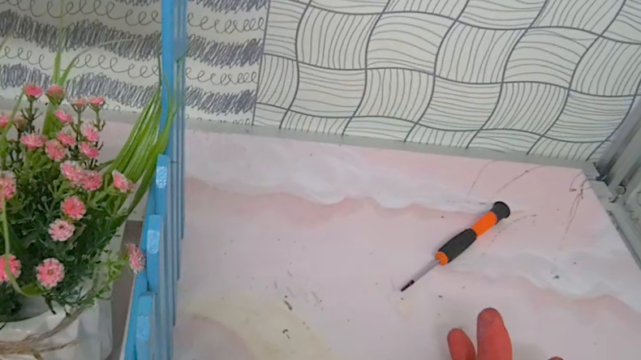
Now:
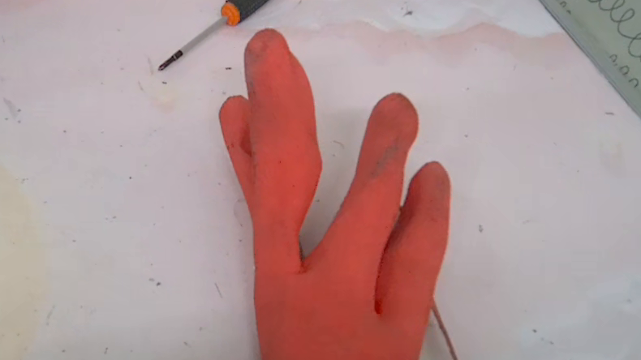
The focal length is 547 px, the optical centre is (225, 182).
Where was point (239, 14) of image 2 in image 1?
[447, 258]
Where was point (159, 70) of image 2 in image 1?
[399, 290]
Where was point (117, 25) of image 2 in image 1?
[370, 250]
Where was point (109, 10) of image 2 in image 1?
[364, 237]
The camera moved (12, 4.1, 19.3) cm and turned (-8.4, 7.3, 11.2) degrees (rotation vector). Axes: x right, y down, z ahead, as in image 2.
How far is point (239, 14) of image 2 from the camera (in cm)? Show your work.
Match in image 1: (447, 258)
Lens distortion: small, but non-square pixels can throw off triangulation
Depth ≈ 27.9 cm
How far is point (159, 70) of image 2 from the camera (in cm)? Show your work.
Match in image 1: (399, 290)
Lens distortion: small, but non-square pixels can throw off triangulation
Depth ≈ 26.1 cm
